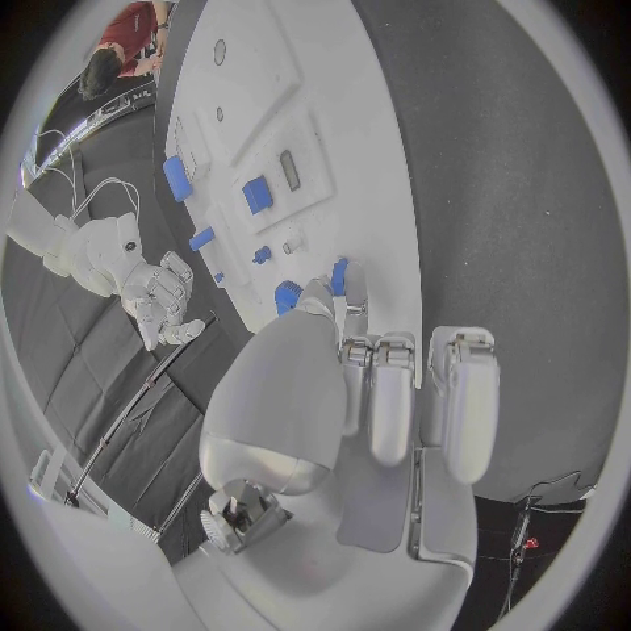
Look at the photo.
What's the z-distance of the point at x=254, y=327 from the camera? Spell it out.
thirty-six centimetres
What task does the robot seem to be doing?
It seems to be picking up or placing small blue parts on a white table, perhaps to assemble them on a board.
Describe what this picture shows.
A wide-angle view from a robot's wrist shows its grey mechanical hand reaching over a white table with blue parts and pale boards, while another robot hand and a person in a red shirt are visible to the left.
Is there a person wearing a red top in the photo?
Yes, at the top left.
